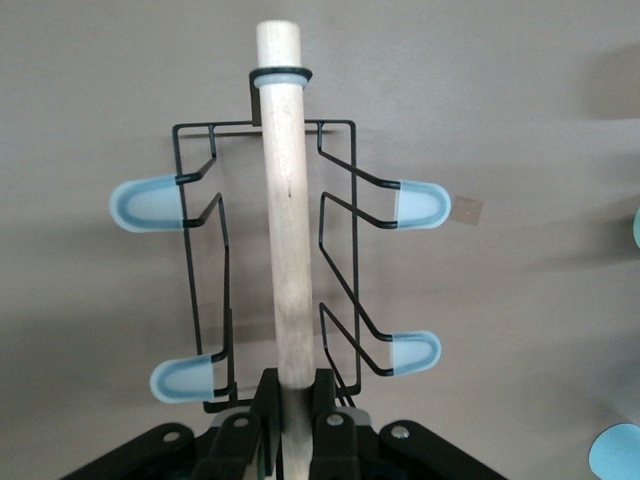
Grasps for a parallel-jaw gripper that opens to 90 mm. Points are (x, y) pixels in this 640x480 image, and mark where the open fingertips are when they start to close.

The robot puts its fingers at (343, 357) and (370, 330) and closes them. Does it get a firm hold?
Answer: Yes

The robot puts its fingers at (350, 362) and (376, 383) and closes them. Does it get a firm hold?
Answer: No

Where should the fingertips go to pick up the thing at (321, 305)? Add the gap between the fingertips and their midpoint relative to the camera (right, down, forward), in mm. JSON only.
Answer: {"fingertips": [[340, 337], [368, 358]], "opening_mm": 32, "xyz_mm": [26, 86, 320]}

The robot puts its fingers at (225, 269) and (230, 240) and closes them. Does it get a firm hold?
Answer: No

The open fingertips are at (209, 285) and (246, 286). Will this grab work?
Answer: Yes

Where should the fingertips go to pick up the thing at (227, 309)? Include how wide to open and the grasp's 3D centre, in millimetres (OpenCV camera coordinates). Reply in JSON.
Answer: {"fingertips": [[212, 257], [243, 253]], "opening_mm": 26, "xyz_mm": [-82, 10, 333]}

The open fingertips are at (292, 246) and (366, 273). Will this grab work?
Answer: Yes

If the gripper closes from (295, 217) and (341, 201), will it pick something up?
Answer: No

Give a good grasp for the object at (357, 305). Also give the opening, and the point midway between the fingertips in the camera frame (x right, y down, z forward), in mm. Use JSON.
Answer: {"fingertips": [[332, 327], [371, 280]], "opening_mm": 47, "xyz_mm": [22, 46, 299]}

